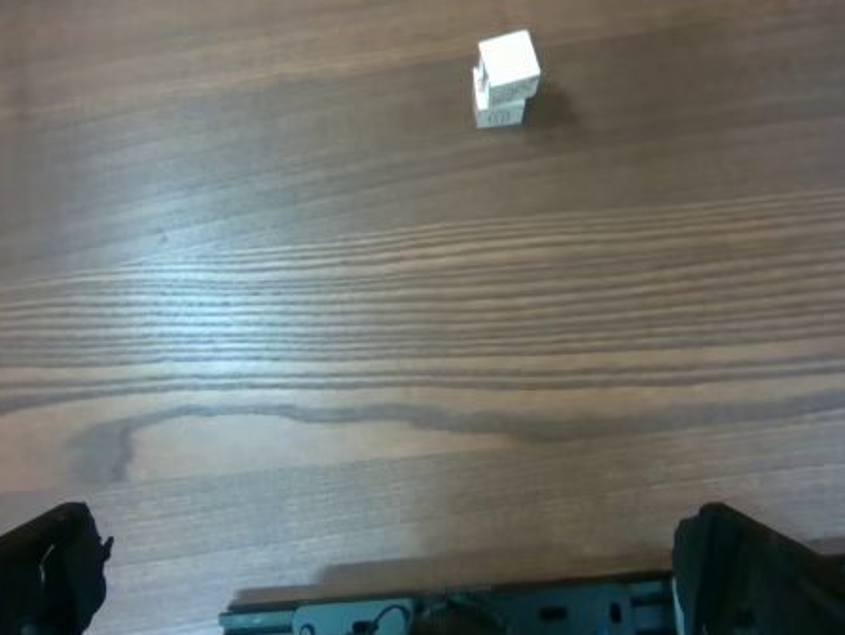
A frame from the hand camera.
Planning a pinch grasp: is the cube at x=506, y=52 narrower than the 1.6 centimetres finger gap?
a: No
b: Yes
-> a
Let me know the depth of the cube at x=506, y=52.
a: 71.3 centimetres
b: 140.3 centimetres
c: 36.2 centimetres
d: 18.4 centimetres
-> c
